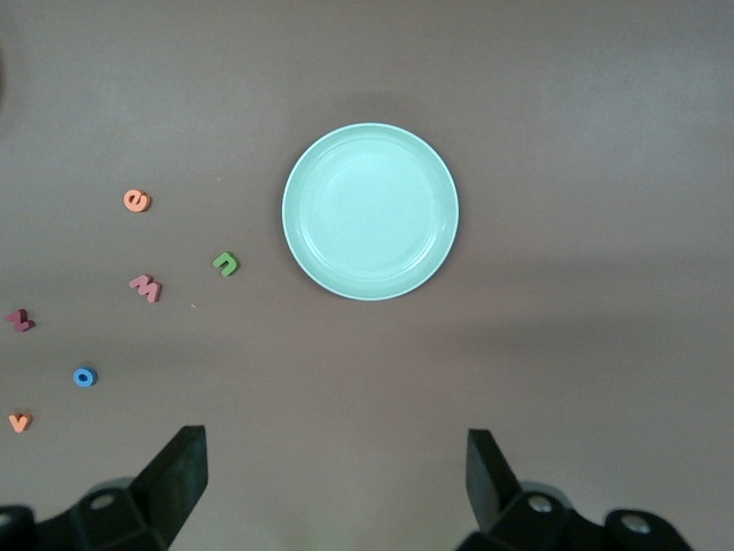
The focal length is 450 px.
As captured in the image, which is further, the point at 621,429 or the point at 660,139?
the point at 621,429

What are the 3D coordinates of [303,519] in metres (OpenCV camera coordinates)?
(-0.094, 0.341, 0.621)

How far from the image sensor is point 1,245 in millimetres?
534

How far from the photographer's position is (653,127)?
502 mm

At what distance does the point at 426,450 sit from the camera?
595 mm

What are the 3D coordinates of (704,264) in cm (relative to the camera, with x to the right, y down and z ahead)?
(41.0, -1.5, 53.8)

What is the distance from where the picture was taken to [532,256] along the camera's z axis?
0.535 meters

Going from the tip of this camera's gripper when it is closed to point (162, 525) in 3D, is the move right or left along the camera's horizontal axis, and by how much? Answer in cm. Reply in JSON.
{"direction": "left", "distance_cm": 4.5}

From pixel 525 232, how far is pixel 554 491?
366mm

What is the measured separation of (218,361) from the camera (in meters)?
0.567

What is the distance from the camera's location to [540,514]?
0.328ft

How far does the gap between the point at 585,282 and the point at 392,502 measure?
391 millimetres

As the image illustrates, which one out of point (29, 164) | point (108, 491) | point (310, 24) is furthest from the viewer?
point (29, 164)

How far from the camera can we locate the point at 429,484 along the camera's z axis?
0.608m

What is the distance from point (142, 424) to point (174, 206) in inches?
11.70

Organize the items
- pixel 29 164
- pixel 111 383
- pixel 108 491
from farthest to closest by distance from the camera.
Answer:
pixel 111 383
pixel 29 164
pixel 108 491

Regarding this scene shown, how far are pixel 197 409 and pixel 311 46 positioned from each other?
468mm

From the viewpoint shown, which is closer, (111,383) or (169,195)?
(169,195)

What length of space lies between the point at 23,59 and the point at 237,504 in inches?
23.89

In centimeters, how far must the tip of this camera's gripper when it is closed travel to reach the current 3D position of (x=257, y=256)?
40.2

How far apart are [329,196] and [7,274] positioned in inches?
16.21

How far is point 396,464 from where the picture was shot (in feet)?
1.970

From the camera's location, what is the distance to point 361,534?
62.7 centimetres

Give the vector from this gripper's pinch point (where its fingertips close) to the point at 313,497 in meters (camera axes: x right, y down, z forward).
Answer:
(-0.067, 0.246, 0.450)

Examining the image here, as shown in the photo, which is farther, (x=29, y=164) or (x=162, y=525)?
(x=29, y=164)

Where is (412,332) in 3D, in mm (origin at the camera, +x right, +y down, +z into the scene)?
(53, 69, 557)

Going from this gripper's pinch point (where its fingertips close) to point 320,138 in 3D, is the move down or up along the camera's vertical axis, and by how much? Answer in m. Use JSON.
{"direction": "up", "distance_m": 0.218}
